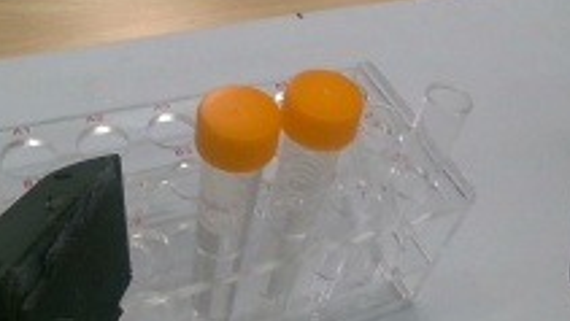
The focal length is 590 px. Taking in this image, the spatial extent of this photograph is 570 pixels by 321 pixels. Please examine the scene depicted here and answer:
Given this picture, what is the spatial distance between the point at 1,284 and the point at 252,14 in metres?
0.39

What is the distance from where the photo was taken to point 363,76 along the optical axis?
9.56 inches

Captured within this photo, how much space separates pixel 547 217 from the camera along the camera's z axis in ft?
1.00

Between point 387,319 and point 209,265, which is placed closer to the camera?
point 209,265

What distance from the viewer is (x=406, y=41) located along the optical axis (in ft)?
1.30

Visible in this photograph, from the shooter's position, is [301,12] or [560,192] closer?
[560,192]

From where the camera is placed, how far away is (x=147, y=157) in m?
0.20

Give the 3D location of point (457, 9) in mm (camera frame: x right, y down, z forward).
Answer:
(129, -112, 438)

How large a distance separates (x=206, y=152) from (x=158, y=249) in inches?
1.76

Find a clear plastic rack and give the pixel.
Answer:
[395,222]

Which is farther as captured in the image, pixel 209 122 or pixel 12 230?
pixel 209 122

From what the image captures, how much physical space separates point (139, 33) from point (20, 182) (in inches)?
9.14

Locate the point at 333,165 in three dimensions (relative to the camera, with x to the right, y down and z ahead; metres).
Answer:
(0.014, 0.002, 0.163)

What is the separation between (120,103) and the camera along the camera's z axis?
0.32 meters

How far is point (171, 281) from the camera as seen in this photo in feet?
0.55

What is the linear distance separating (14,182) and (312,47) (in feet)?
0.77

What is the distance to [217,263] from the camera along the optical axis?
175mm

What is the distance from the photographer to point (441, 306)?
0.840 ft
